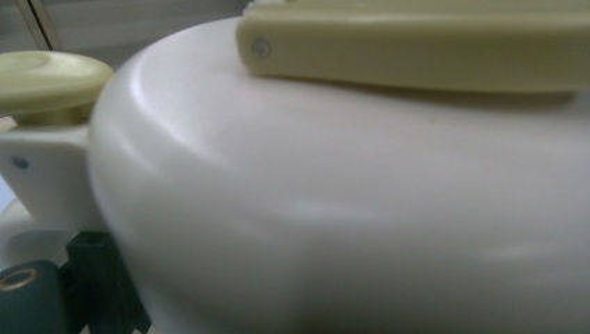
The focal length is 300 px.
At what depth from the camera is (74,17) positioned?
3.409 ft

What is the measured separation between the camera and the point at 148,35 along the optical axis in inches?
47.00

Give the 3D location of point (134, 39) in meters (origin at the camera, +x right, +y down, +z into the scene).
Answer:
(-0.623, -0.496, 1.170)

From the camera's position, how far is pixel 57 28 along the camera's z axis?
1.024 m

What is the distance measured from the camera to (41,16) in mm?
984

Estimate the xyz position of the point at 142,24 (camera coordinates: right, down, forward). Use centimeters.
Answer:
(-58.9, -55.5, 116.6)

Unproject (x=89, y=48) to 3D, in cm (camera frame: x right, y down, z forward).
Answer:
(-75.0, -43.6, 109.9)

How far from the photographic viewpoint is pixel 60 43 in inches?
41.11

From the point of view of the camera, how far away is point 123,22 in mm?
1128

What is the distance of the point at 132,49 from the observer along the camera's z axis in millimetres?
1181

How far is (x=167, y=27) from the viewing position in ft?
4.004

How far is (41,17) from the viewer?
985 mm
